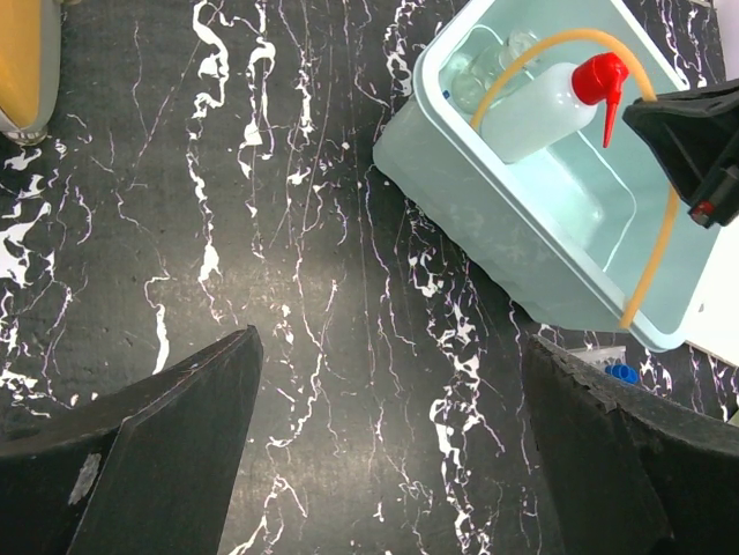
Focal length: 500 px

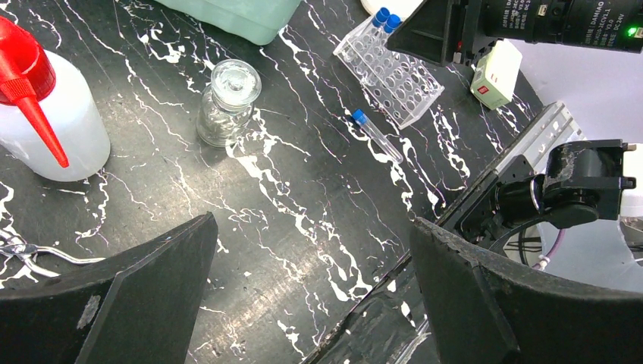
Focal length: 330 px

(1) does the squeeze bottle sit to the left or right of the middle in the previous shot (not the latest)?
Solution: right
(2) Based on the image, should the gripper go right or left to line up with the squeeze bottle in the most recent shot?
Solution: left
